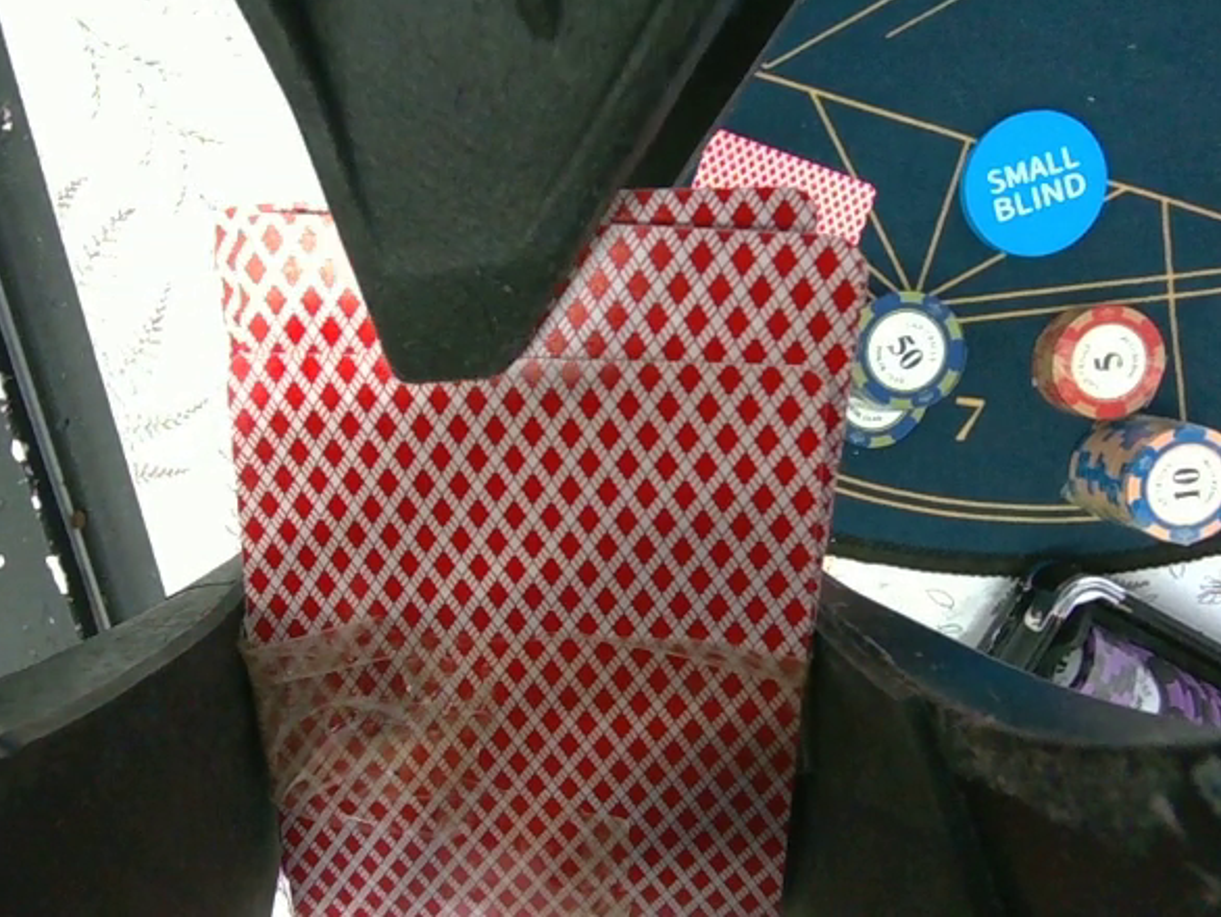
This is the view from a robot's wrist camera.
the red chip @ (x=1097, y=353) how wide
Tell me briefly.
Roughly 1.7 inches.
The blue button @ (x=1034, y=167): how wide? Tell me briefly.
2.0 inches wide.
